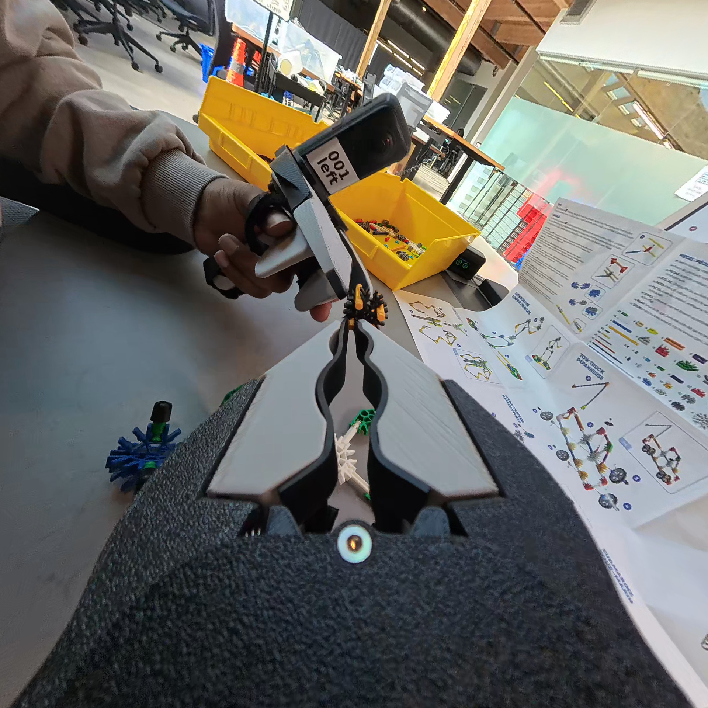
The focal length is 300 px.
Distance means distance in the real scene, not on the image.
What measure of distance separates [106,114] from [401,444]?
341 mm

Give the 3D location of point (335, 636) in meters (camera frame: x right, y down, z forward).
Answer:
(-0.003, 0.040, 0.042)

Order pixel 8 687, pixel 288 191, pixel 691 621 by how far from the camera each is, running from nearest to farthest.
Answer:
pixel 8 687 < pixel 288 191 < pixel 691 621

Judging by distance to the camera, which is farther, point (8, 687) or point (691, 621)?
point (691, 621)

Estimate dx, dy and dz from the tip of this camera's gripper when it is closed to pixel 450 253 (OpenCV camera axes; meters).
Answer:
(0.183, -0.175, 0.410)

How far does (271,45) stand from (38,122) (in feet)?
8.40

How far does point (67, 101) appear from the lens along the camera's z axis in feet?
0.75

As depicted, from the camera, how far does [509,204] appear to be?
4.97m

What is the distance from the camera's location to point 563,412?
40.2 cm

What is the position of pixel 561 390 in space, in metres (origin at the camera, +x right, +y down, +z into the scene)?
(0.289, 0.051, 0.414)

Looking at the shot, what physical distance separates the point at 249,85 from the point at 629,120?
4.27 m

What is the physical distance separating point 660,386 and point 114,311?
0.52 m

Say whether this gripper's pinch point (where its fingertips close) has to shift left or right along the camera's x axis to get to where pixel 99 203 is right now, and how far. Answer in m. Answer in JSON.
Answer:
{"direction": "left", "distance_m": 0.237}

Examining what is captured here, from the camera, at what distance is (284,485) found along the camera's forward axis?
0.07 metres

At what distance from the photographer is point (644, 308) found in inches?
13.31

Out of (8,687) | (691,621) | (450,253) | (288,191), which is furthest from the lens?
(450,253)

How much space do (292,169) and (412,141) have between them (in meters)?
4.39

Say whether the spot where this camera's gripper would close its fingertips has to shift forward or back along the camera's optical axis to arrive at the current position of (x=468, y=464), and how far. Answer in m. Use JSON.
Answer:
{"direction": "back", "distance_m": 0.083}

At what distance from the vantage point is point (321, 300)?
0.684 feet

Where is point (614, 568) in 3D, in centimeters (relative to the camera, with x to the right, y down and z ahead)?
(24.7, 20.3, 28.2)

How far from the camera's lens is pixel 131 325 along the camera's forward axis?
0.23m

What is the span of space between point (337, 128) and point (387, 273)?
250 mm

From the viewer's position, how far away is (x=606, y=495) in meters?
0.33

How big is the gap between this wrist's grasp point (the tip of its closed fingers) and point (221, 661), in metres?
0.13

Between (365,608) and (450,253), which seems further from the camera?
(450,253)

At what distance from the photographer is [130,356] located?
213 mm

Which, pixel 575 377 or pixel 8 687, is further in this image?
pixel 575 377
